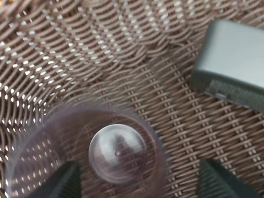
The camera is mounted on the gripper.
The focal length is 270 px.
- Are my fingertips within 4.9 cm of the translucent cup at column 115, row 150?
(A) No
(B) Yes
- A
